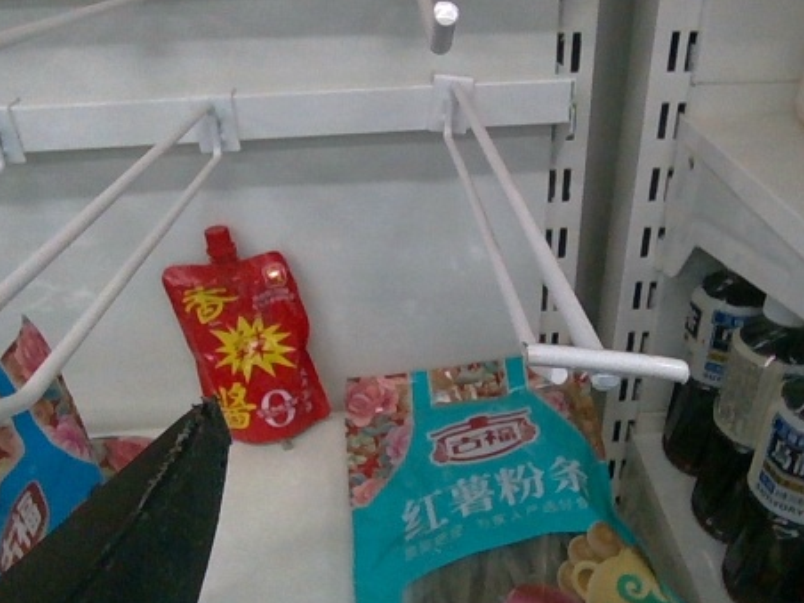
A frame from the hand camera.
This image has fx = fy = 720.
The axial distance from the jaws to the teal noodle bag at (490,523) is 224 mm.
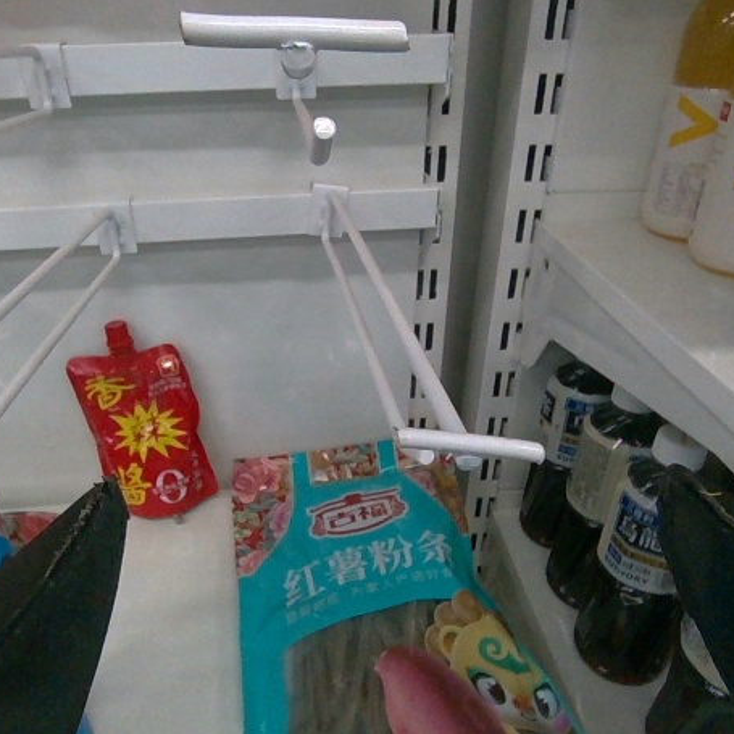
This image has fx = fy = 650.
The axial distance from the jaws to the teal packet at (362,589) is 225 mm.
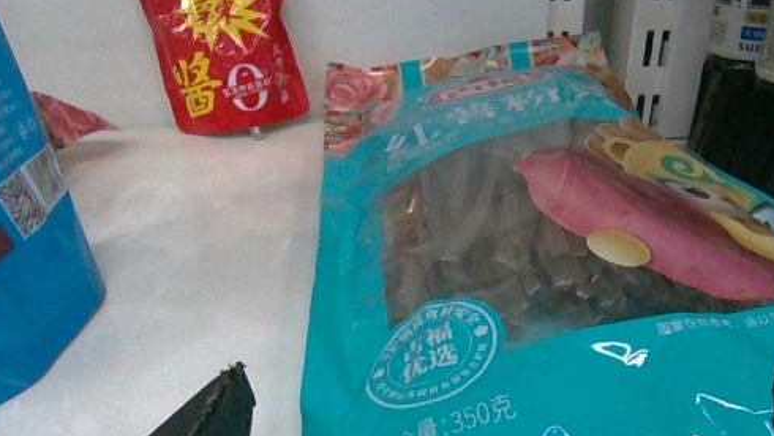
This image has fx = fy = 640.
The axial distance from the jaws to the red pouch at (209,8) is 360 mm.
